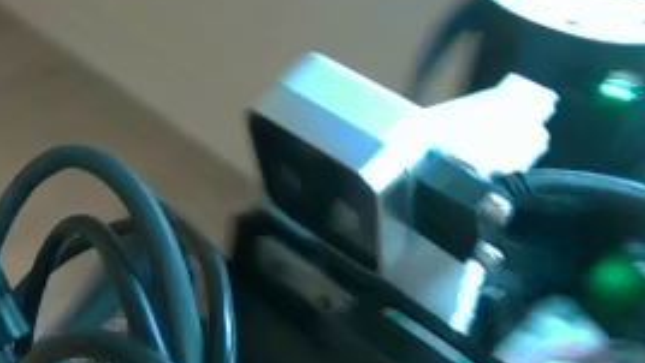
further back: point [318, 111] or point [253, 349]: Point [253, 349].
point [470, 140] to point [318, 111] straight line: 3.4 centimetres.
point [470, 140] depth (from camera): 18.1 centimetres.
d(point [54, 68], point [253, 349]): 71.8 centimetres.
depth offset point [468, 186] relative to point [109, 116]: -68.9 centimetres.
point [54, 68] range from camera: 87.4 centimetres.
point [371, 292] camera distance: 21.6 centimetres.
